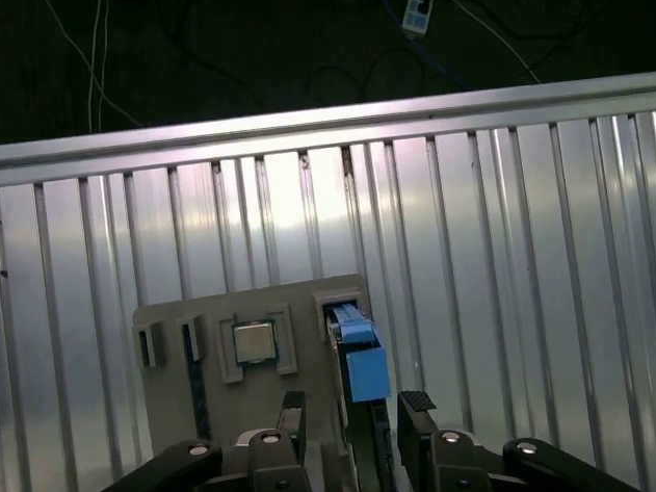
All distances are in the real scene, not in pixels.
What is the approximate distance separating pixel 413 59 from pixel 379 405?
1233 mm

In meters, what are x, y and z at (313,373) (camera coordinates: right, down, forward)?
(-0.013, 0.113, 0.362)

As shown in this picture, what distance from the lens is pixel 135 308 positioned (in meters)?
0.368

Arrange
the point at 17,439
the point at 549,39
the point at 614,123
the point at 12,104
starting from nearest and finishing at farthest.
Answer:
the point at 17,439 → the point at 614,123 → the point at 12,104 → the point at 549,39

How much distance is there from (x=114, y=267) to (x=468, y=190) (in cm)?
33.3

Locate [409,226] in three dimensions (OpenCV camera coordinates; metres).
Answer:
(0.075, -0.018, 0.383)

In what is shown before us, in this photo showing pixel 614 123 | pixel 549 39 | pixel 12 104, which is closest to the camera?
pixel 614 123

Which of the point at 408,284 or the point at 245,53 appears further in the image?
the point at 245,53

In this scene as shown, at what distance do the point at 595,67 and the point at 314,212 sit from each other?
4.415ft

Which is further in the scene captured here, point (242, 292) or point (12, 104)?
point (12, 104)

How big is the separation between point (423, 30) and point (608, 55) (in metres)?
0.595

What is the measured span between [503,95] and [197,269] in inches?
12.96

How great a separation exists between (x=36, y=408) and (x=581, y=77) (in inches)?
61.05

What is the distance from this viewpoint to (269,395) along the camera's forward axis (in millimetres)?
360

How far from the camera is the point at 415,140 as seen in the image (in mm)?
386

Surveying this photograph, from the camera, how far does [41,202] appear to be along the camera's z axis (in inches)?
14.64

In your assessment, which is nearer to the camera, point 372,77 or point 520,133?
point 520,133

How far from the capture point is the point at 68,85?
119.9 centimetres

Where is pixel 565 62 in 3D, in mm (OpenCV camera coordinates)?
(739, -570, 1279)

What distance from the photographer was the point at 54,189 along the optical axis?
369 millimetres

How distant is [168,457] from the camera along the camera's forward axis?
0.102 m

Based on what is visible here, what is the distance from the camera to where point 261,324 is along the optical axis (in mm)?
353

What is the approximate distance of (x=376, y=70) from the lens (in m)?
1.237
